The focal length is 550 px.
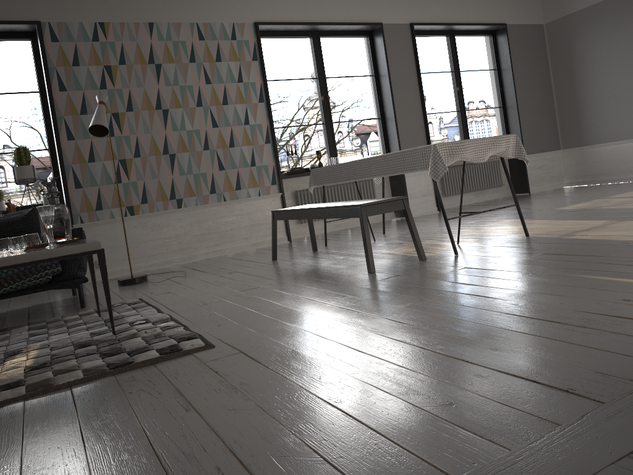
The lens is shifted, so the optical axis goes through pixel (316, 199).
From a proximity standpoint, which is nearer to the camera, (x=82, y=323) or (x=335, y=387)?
(x=335, y=387)

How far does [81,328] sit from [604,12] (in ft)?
26.3

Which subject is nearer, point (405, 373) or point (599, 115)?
point (405, 373)

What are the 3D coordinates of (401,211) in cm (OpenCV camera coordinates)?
(116, 15, 744)

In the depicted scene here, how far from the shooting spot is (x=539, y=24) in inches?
342

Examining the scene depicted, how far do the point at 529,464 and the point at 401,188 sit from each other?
6.33 m

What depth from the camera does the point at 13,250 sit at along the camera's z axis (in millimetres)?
2934

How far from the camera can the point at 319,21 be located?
22.5ft

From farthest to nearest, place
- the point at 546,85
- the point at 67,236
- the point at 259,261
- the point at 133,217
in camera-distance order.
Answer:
the point at 546,85
the point at 133,217
the point at 259,261
the point at 67,236

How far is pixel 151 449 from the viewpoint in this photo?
1445 millimetres

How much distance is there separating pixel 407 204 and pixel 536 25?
20.6 ft

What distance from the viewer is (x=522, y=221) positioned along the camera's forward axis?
13.6 feet

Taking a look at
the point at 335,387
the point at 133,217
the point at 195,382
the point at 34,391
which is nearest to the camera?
the point at 335,387

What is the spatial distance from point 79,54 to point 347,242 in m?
3.32

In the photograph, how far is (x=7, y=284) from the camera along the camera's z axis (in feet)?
11.9

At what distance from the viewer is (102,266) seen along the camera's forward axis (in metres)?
2.79

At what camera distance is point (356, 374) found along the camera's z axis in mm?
1774

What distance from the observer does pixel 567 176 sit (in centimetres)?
878

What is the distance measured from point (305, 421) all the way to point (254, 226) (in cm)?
491

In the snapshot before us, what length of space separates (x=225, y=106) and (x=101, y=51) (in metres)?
1.40

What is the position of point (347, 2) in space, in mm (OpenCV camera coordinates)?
(394, -2550, 7051)

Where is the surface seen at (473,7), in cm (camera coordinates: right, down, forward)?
(231, -283, 806)

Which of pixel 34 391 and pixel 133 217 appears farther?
pixel 133 217
